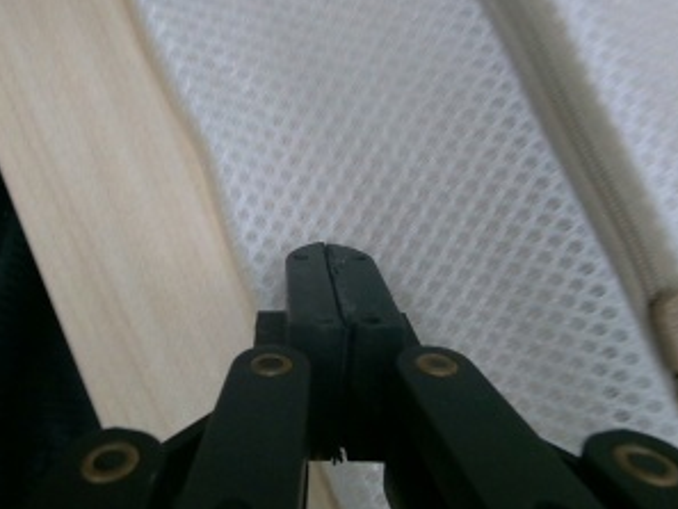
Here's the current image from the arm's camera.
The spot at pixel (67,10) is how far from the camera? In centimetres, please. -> Around 12.0 cm
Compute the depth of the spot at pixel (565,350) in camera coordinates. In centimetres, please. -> Around 10.0 cm
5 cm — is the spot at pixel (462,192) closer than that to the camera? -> No
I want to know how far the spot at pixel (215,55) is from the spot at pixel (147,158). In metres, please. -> Around 0.031 m
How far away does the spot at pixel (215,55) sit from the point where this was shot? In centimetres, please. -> Around 12.0 cm
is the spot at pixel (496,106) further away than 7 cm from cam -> Yes
